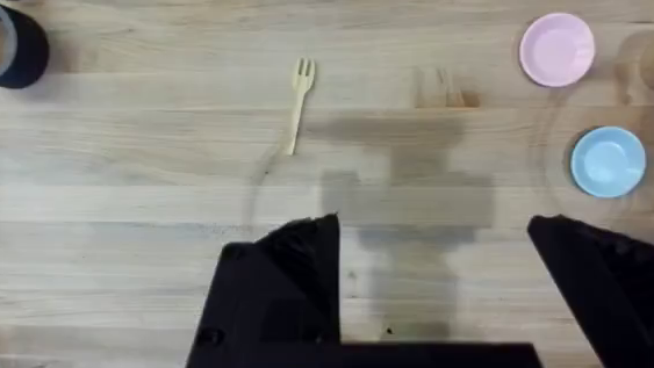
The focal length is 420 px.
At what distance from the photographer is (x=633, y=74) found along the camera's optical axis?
46.1 cm

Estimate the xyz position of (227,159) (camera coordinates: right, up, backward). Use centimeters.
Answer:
(-12.0, 2.9, -51.3)

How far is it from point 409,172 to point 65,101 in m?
0.426

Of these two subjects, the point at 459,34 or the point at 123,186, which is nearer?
the point at 459,34

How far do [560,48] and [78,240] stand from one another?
24.22 inches

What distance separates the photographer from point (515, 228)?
0.484 m

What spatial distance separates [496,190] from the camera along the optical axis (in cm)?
48.4

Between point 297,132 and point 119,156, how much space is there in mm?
223

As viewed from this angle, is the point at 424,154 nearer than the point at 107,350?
Yes

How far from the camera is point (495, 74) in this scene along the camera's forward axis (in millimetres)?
476

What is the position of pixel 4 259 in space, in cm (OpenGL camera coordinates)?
(-41.1, -9.7, -54.9)

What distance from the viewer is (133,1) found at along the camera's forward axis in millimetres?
512

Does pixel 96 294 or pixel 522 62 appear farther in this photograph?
pixel 96 294

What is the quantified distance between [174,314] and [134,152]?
0.206 metres

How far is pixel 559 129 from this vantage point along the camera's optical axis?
47.3cm

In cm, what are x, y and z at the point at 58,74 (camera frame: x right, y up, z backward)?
(-32.5, 13.2, -52.7)

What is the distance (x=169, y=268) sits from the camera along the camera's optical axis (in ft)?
1.735

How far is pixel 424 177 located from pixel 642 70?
26.1cm

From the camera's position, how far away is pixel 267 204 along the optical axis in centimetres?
51.2

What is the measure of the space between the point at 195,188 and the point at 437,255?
0.302m

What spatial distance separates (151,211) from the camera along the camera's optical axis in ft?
1.727
